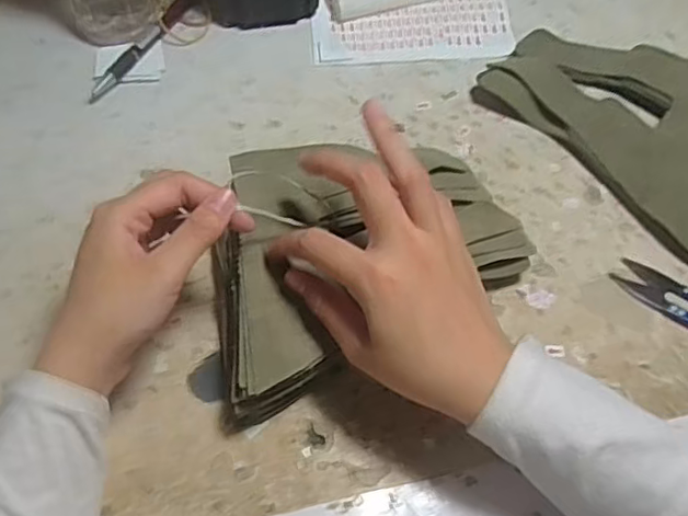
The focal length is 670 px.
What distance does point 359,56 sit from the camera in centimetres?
51.9

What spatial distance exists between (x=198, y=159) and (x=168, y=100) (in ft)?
0.20

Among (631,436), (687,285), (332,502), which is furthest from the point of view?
(687,285)

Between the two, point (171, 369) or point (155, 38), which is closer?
point (171, 369)

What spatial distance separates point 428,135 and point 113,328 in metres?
0.27

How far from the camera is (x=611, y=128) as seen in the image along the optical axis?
1.548 feet

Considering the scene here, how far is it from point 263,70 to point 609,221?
0.855ft

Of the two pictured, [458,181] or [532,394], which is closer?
[532,394]

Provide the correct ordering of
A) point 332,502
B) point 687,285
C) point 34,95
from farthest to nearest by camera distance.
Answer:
point 34,95 > point 687,285 > point 332,502

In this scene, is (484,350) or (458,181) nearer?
(484,350)

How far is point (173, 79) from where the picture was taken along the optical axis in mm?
499

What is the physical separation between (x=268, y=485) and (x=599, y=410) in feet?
0.55

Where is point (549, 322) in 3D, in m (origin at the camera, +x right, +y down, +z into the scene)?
(0.121, 0.041, 0.412)

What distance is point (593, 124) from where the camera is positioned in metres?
0.47

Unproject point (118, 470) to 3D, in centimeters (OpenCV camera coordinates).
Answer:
(-12.5, 11.7, 34.6)

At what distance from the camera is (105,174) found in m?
0.45

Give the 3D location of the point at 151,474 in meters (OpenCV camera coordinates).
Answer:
(-0.106, 0.120, 0.346)

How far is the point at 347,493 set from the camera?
346 millimetres

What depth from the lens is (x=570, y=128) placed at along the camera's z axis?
0.47 meters

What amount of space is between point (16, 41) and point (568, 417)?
1.547 ft

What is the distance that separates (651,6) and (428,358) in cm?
38.7

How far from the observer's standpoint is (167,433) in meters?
0.36

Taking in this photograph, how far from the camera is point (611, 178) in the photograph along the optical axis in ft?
1.50
